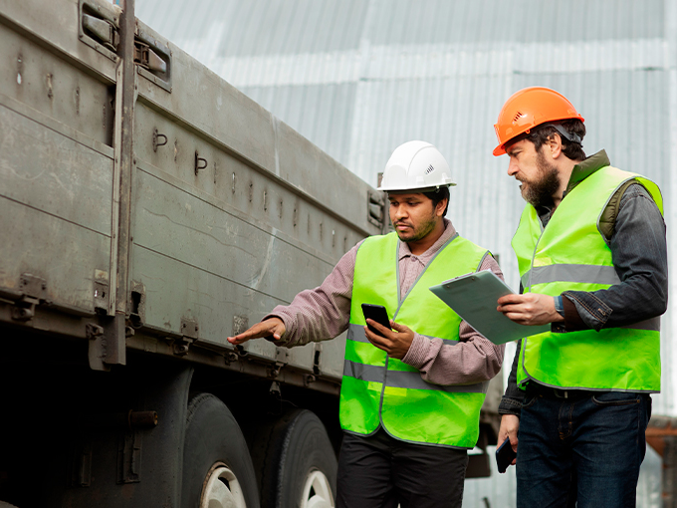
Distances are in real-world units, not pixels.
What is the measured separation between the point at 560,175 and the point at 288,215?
97.4 inches

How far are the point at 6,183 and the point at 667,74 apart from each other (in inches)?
513

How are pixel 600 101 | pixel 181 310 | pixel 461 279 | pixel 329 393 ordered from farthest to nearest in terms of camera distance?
pixel 600 101
pixel 329 393
pixel 181 310
pixel 461 279

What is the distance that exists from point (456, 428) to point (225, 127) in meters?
2.08

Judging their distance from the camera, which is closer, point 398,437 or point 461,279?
point 461,279

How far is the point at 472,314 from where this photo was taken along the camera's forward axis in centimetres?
338

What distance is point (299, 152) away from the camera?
5.93 metres

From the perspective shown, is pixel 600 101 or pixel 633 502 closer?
pixel 633 502

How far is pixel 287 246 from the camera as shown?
573 centimetres

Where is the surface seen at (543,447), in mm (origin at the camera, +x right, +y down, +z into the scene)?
(716, 678, 3430)

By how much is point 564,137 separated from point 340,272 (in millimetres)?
1117

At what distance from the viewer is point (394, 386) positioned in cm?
385

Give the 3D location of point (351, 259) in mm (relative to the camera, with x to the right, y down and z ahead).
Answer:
(57, 23, 4183)

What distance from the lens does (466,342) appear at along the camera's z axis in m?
3.90

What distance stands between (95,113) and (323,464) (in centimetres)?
314

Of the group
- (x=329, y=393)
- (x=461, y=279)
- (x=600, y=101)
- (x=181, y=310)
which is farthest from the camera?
(x=600, y=101)

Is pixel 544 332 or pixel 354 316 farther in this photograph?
pixel 354 316

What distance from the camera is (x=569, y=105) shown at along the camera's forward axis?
146 inches

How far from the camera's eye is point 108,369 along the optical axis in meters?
3.88

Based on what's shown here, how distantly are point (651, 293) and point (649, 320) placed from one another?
226 millimetres

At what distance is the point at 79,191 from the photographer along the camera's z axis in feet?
12.3

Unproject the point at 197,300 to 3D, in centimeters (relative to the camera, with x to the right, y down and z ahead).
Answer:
(-66, 22, 464)

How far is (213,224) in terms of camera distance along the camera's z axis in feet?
15.9
